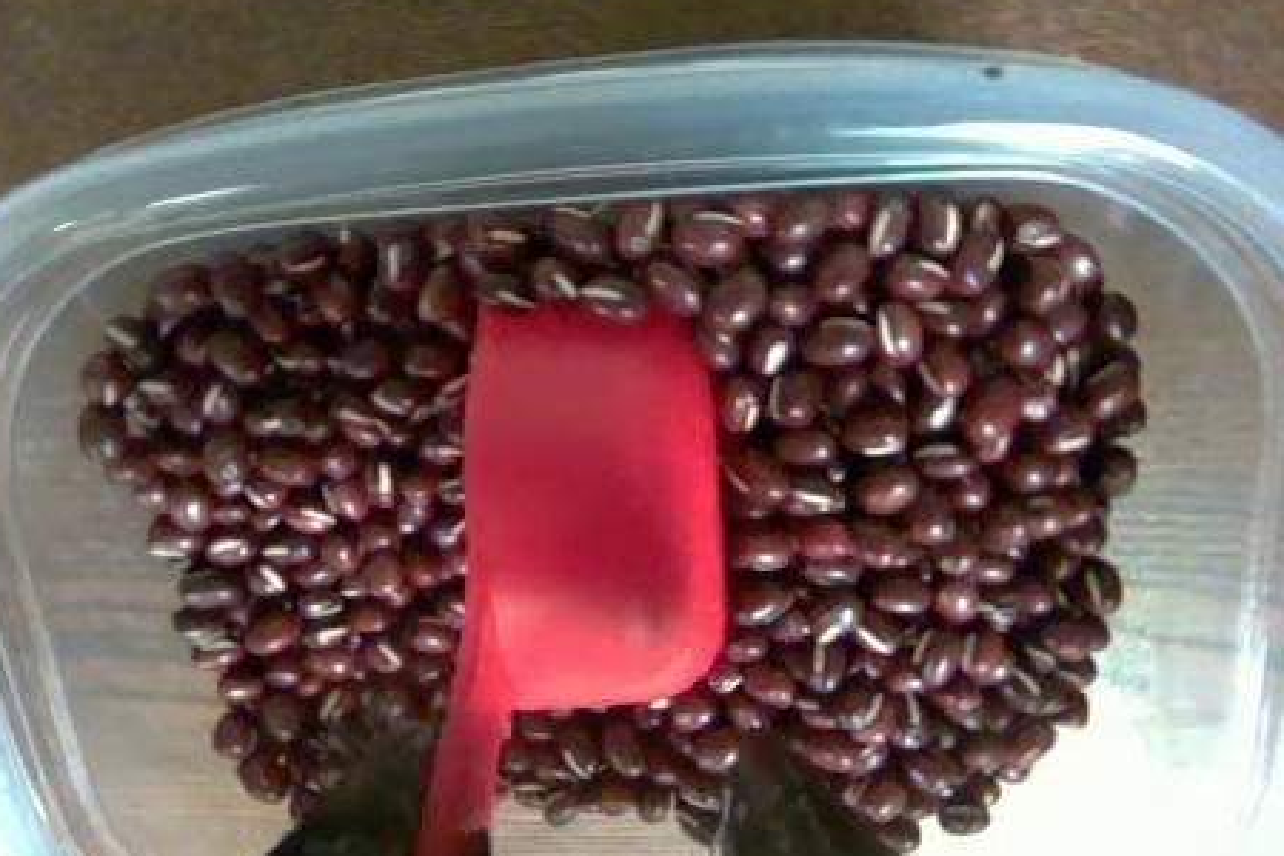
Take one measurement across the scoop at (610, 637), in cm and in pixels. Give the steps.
Actual size ≈ 2.9 cm
Opposite edges: (467, 621), (717, 649)
Size in pixels = sqrt((717 - 467)^2 + (649 - 621)^2) = 252 px
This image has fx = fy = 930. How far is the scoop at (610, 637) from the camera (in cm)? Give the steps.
Distance = focal length * actual size / size in pixels = 930 * 2.9 / 252 = 10.7 cm
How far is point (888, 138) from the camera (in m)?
0.09
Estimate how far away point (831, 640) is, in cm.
11.7
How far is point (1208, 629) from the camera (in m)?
0.17
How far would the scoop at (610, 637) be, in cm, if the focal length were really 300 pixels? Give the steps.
Distance = focal length * actual size / size in pixels = 300 * 2.9 / 252 = 3.5 cm
